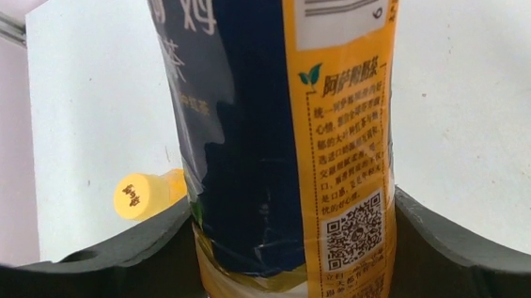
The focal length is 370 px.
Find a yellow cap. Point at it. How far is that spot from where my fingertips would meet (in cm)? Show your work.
Where the fingertips would meet: at (299, 188), depth ≈ 14.9 cm
Yellow cap: at (141, 197), depth ≈ 22.8 cm
Forward = object depth - fingertip depth = 22.8 - 14.9 = 7.9 cm
Right of the fingertips ≈ -10.0 cm
Down from the fingertips ≈ 1.5 cm
Straight-line distance = sqrt(forward^2 + right^2 + down^2) = sqrt(7.9^2 + (-10.0)^2 + 1.5^2) = 12.8 cm
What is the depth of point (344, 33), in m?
0.064
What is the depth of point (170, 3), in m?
0.062
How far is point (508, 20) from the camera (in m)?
0.396
